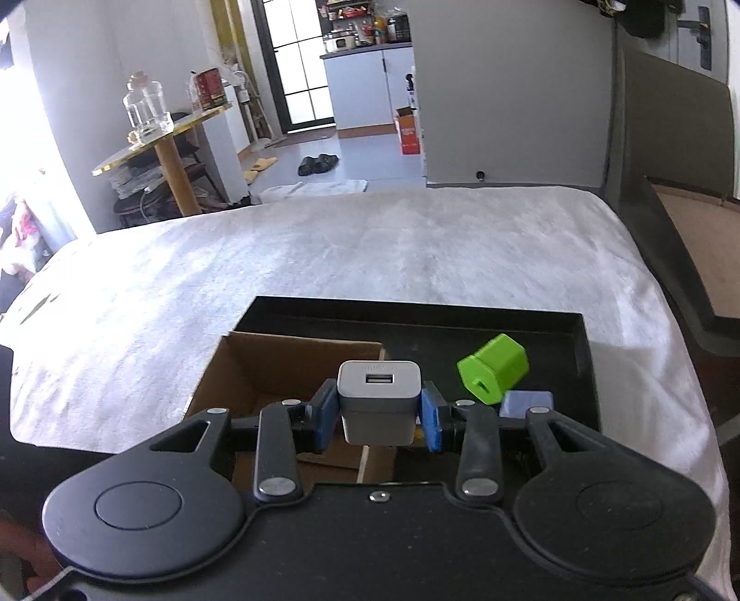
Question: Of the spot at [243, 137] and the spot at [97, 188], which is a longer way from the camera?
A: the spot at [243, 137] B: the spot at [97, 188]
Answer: A

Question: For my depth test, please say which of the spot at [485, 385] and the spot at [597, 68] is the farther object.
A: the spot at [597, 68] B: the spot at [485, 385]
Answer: A

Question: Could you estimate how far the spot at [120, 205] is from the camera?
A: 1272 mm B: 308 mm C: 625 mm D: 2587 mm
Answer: A

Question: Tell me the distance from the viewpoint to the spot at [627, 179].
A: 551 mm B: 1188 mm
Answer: A

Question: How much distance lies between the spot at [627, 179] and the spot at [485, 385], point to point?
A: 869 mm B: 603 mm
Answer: B

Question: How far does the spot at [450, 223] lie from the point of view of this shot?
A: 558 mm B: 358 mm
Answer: A

